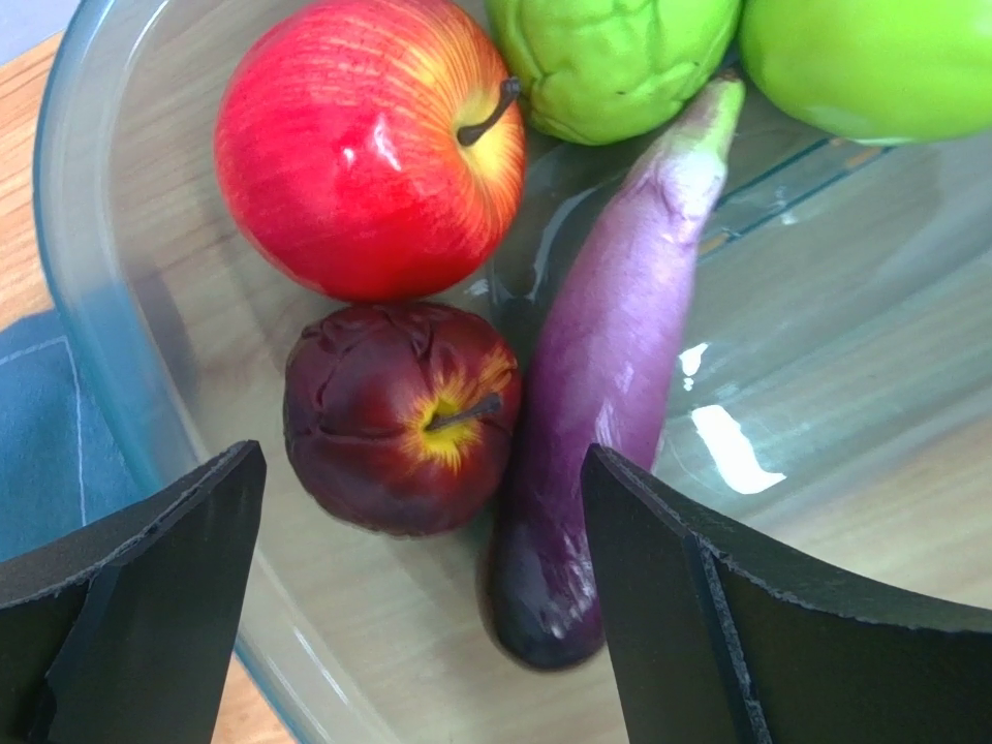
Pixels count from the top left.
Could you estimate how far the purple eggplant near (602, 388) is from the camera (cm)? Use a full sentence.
The z-distance from the camera to the purple eggplant near (602, 388) is 17.0 cm.
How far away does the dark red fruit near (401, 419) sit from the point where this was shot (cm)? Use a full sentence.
The camera is separated from the dark red fruit near (401, 419) by 15.2 cm.
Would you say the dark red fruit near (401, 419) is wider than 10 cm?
No
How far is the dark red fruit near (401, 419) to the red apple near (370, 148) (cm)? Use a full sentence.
The estimated distance from the red apple near (370, 148) to the dark red fruit near (401, 419) is 6.1 cm.
